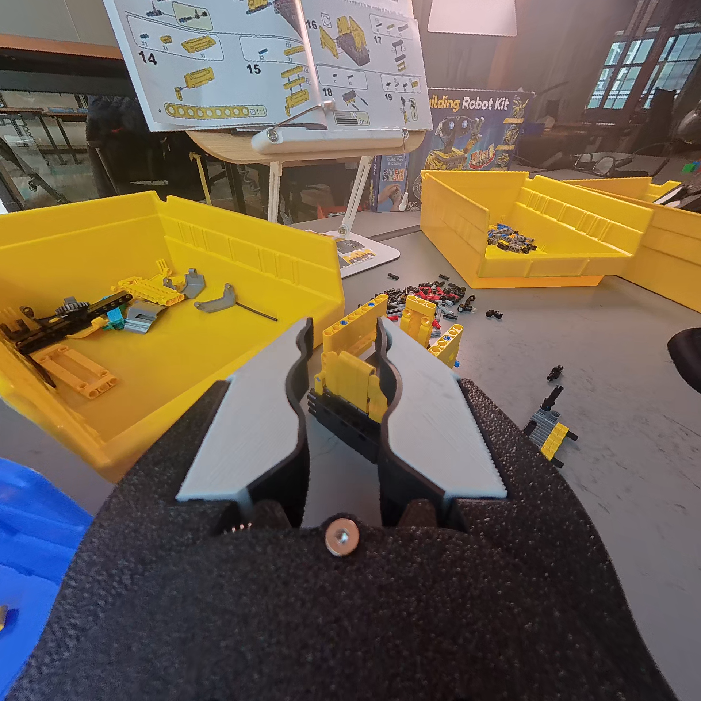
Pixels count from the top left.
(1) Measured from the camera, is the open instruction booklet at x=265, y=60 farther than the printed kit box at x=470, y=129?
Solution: No.
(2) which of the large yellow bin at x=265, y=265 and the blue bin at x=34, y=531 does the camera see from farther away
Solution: The large yellow bin.
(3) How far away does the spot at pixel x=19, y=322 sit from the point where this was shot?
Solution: 28.9 centimeters.
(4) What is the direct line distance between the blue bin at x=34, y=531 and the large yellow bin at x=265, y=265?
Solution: 25.2 centimeters.
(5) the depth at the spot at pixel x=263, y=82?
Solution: 28.3 centimeters.
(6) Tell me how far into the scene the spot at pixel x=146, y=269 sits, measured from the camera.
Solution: 37.9 centimeters.
